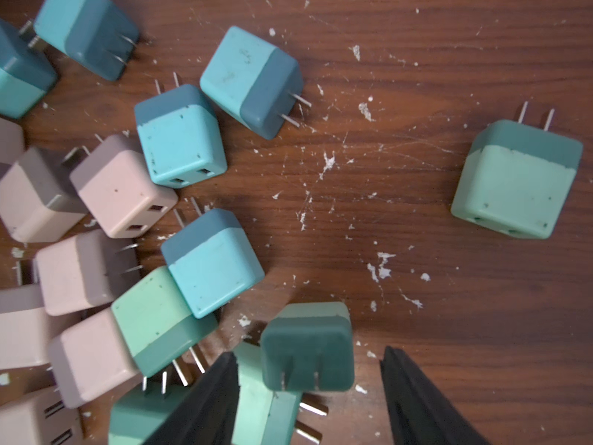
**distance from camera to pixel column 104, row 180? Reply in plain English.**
In this image, the depth of pixel column 104, row 180 is roughly 15.9 centimetres.

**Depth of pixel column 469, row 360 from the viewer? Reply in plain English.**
In camera coordinates, pixel column 469, row 360 has a depth of 14.0 centimetres.

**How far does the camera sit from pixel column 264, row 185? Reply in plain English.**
The image puts pixel column 264, row 185 at a depth of 17.2 centimetres.

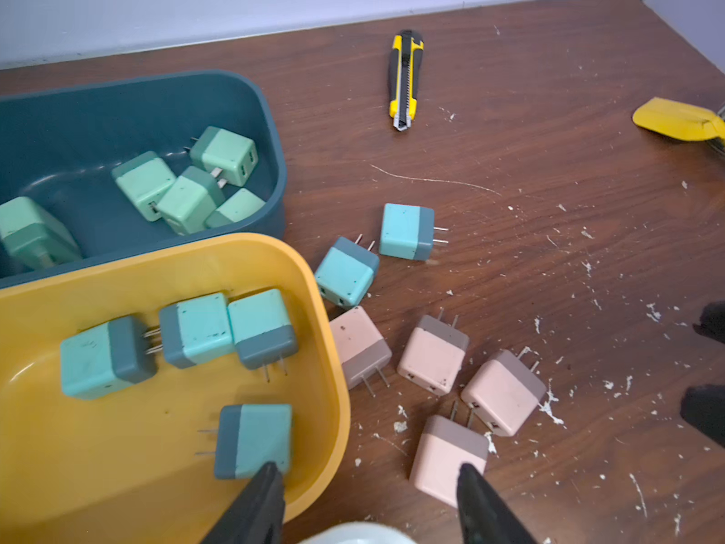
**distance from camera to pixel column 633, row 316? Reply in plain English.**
In this image, the depth of pixel column 633, row 316 is roughly 27.8 centimetres.

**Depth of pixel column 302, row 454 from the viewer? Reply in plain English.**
In camera coordinates, pixel column 302, row 454 has a depth of 20.2 centimetres.

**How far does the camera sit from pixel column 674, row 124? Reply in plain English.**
The image puts pixel column 674, row 124 at a depth of 37.7 centimetres.

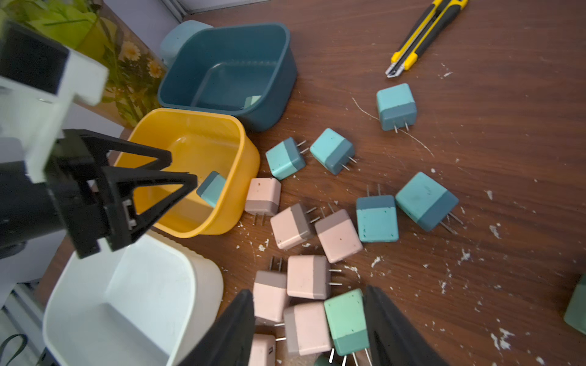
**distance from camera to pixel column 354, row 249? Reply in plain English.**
In this image, the depth of pixel column 354, row 249 is roughly 22.8 centimetres.

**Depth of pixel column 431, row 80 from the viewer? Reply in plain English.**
In camera coordinates, pixel column 431, row 80 has a depth of 30.4 centimetres.

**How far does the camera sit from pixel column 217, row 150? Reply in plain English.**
The image puts pixel column 217, row 150 at a depth of 37.7 centimetres.

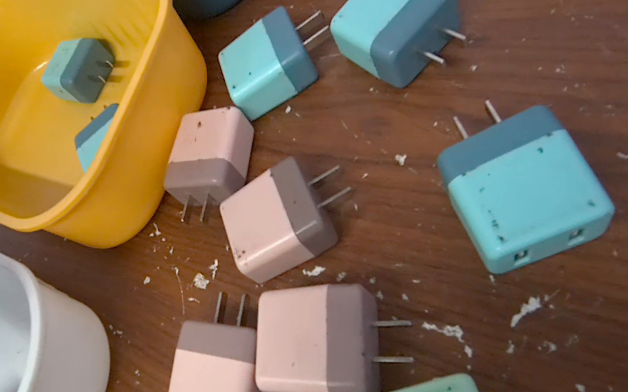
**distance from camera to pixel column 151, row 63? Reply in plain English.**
In this image, the depth of pixel column 151, row 63 is roughly 24.4 centimetres.

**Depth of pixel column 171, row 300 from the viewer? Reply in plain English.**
In camera coordinates, pixel column 171, row 300 has a depth of 25.3 centimetres.

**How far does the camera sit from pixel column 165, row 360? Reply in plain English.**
The image puts pixel column 165, row 360 at a depth of 23.6 centimetres.

